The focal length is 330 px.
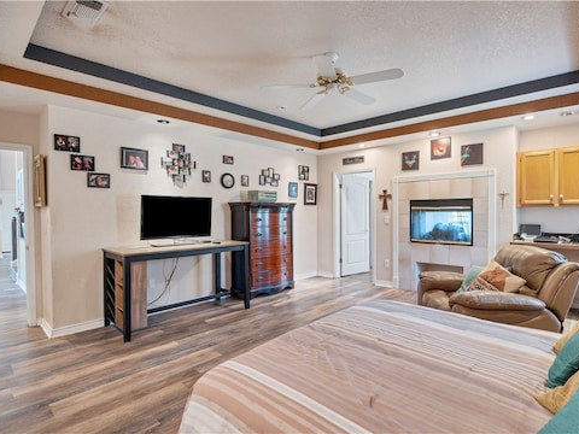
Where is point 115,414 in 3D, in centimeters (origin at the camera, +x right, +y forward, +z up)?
(-112, 225, -128)

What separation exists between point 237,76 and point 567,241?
175 inches

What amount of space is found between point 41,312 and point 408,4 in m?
4.81

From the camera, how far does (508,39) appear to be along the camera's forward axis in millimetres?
2625

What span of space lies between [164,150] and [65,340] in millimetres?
2403

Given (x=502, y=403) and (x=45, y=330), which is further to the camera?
(x=45, y=330)

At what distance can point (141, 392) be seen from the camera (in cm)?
250

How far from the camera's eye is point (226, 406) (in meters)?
1.21

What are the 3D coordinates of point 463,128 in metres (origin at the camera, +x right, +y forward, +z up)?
(2.42, 4.39, 1.23)

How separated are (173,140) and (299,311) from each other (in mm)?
2811

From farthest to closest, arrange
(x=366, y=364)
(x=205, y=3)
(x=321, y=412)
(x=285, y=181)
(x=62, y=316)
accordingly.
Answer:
(x=285, y=181), (x=62, y=316), (x=205, y=3), (x=366, y=364), (x=321, y=412)

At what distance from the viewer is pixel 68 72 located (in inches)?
125

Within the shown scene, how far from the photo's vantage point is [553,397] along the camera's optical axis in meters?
1.08

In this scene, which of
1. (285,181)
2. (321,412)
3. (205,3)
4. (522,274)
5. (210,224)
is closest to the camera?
(321,412)

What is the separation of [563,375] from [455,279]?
2.13 meters

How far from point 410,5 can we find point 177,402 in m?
3.20

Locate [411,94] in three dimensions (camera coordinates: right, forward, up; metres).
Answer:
(1.52, 3.96, 1.51)

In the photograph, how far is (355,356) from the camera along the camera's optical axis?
4.98 ft

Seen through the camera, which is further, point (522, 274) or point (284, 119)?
point (284, 119)

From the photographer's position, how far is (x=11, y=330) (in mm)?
3873

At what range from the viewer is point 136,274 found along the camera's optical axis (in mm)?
3640

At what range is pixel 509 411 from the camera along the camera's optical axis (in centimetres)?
106

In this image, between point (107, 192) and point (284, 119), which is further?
point (284, 119)
